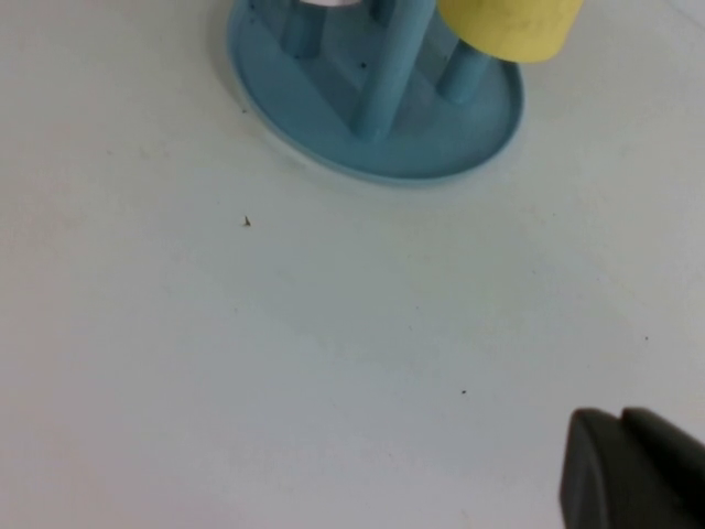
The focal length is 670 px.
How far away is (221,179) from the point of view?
363 mm

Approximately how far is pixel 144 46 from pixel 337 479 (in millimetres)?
268

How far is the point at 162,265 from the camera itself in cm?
33.1

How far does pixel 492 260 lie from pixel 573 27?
0.235m

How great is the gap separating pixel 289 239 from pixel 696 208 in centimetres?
27.9

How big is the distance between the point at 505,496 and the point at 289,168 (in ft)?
0.679

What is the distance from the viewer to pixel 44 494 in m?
0.272

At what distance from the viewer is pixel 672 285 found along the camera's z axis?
0.410 m

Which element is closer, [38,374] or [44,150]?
[38,374]

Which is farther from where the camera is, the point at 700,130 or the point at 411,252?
the point at 700,130

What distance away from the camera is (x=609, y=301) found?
39.2 cm

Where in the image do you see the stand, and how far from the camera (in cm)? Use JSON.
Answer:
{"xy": [275, 95], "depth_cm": 39.8}

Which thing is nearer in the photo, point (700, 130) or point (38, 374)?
point (38, 374)

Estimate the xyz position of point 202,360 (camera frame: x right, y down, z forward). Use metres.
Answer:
(-0.069, 0.038, 0.313)

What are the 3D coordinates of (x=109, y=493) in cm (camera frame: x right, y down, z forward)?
(-9.9, 8.8, 27.8)

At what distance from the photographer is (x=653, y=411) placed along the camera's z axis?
364 millimetres

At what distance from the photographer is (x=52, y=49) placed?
375mm

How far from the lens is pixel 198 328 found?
32.0 centimetres
